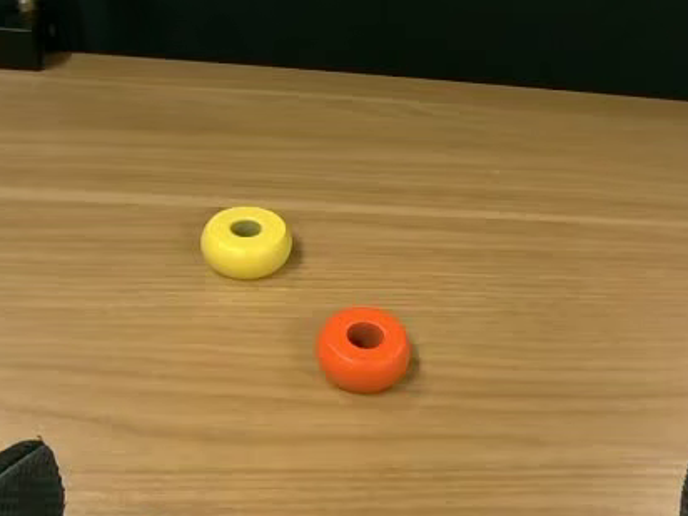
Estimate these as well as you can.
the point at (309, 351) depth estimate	0.317 meters
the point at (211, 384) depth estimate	0.295 meters
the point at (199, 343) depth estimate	0.314 meters
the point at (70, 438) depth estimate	0.267 meters
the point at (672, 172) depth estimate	0.505 meters
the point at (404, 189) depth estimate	0.445 meters
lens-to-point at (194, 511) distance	0.246 meters
